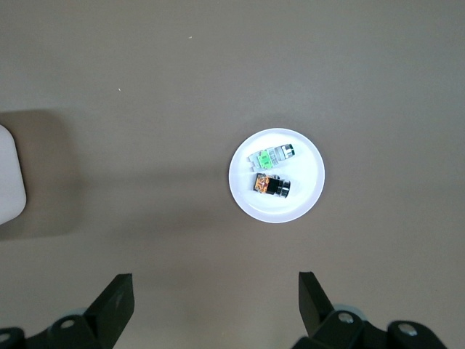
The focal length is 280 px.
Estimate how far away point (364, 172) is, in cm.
55.3
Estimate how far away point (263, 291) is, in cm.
59.4
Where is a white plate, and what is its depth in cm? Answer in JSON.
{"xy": [304, 169], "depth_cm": 54.9}
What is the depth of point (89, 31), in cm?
51.9
